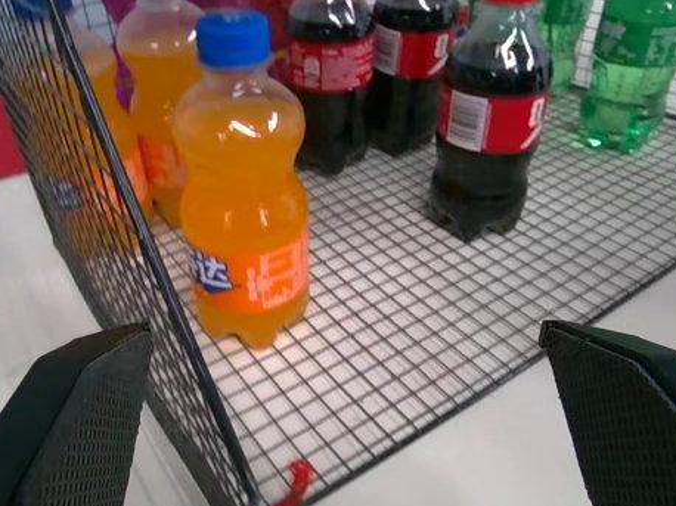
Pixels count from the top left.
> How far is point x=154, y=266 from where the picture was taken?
Approximately 15.2 cm.
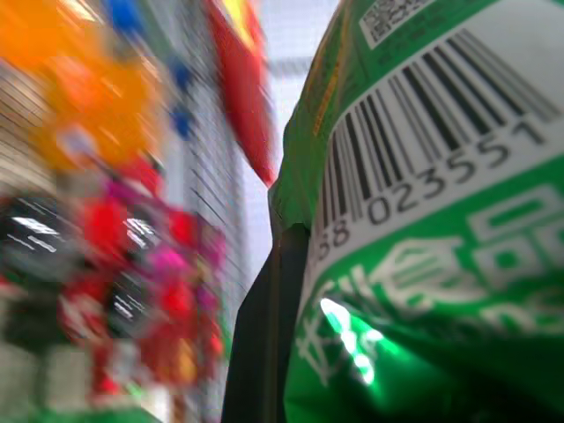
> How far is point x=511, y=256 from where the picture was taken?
Approximately 4.2 cm.
